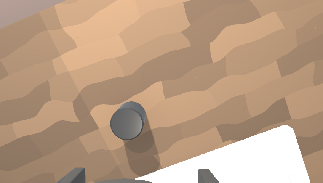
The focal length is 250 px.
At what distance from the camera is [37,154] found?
30.2cm

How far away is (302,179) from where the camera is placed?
305 millimetres

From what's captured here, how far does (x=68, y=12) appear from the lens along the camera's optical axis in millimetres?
283

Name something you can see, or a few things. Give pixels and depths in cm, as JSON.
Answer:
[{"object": "cylinder", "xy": [128, 121], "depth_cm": 25.3}]

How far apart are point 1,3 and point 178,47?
1.366ft

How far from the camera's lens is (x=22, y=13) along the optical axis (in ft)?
1.908

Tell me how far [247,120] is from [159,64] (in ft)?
0.415

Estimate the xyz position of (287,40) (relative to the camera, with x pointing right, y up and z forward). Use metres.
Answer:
(0.147, 0.060, 0.288)

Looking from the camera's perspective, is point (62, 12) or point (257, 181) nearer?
point (62, 12)

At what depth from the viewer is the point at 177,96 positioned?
29.5cm

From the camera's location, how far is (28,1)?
533 millimetres

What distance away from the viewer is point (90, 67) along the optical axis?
0.290m

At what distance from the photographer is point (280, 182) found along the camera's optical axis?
1.002ft

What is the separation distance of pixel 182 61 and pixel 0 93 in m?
0.218

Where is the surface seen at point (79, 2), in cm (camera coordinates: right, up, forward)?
(-9.4, 10.2, 28.2)

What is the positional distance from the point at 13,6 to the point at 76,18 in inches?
13.38
